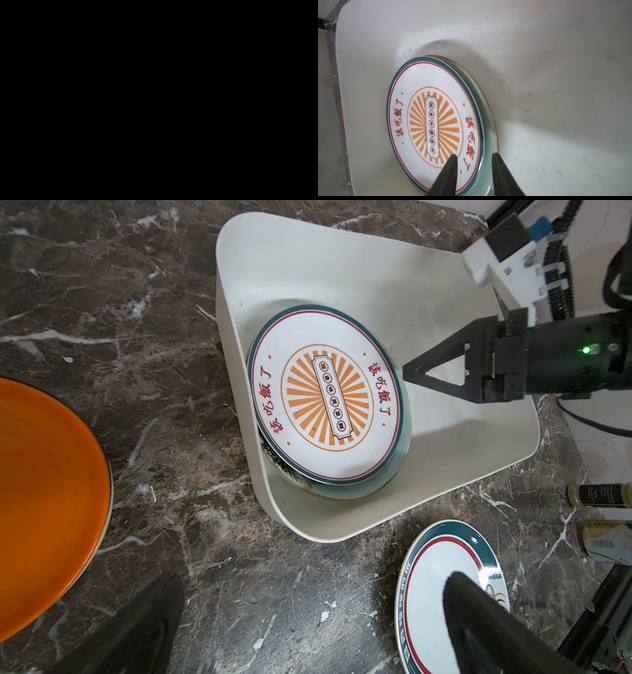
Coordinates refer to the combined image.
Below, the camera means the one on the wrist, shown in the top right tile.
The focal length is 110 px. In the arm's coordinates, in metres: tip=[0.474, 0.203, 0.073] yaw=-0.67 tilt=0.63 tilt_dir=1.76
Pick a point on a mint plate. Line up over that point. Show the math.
Mint plate: pixel (489, 135)
Going straight down, the gripper lands at: (482, 149)
Gap right in the image: about 0.003 m
Gap up in the image: about 0.012 m
Image right, in the arm's axes = (cos(yaw), sin(yaw)) = (cos(-0.67), sin(-0.67)) = (0.784, -0.621)
Image up, in the arm's axes = (-sin(yaw), cos(yaw)) = (0.621, 0.784)
Move = gap right * image right + gap up * image up = 0.003 * (0.784, -0.621) + 0.012 * (0.621, 0.784) = (0.010, 0.008) m
Goal = tip + move = (0.474, 0.203) + (0.010, 0.008) = (0.484, 0.211) m
Length of the move = sqrt(0.010^2 + 0.008^2) = 0.013 m
Lined up before moving (within 0.02 m)? 0.013 < 0.02, so yes
